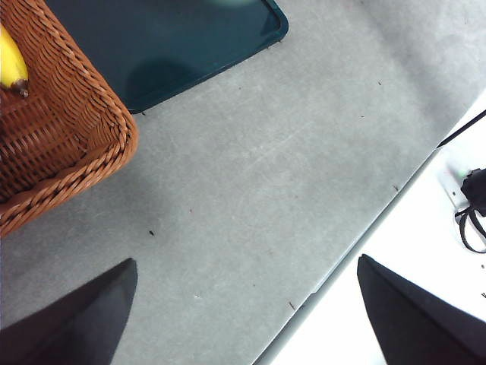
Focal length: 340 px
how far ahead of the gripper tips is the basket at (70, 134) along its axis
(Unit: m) about 0.201 m
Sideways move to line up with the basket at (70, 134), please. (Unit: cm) left 16.1 cm
